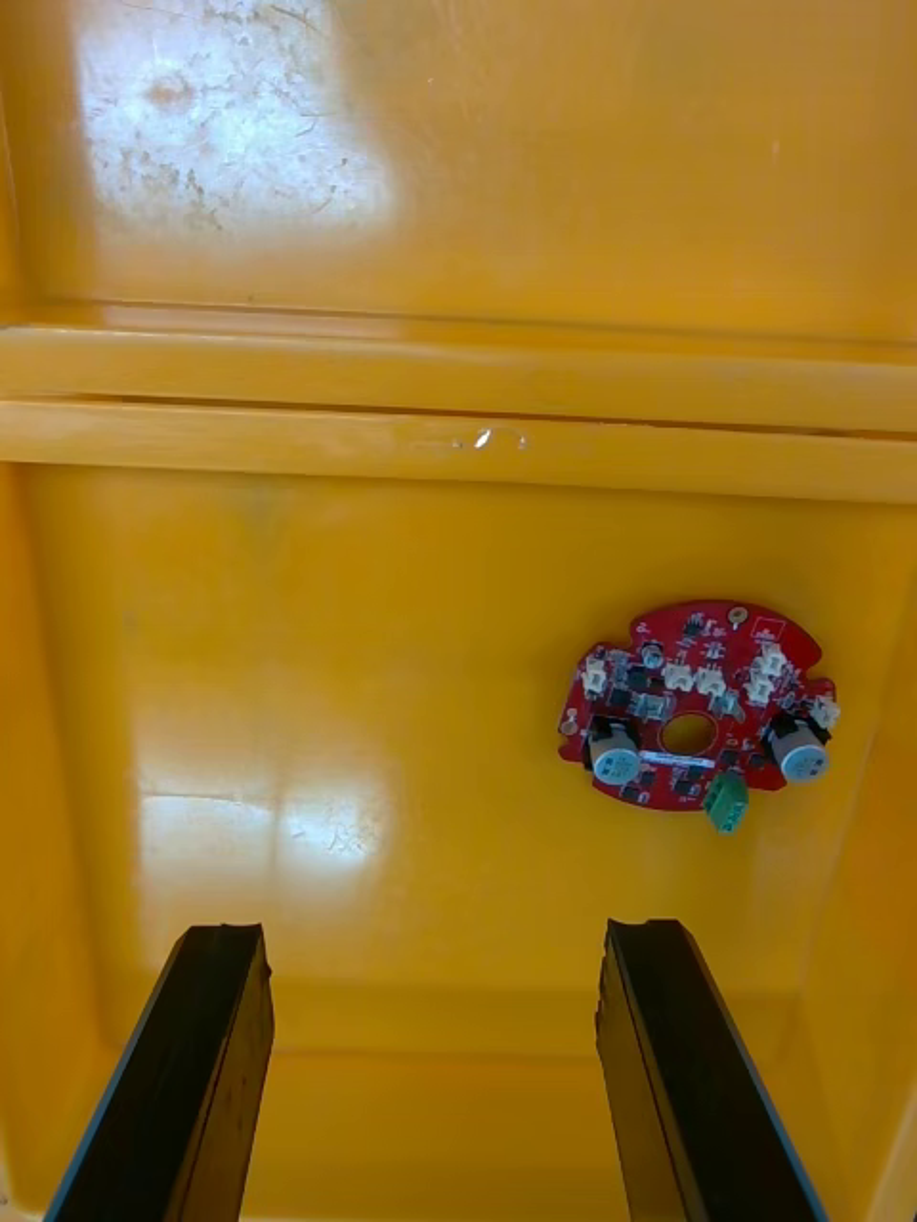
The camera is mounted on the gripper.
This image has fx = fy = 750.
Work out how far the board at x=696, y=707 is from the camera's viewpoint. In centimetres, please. 26.0 centimetres
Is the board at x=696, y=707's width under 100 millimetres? yes
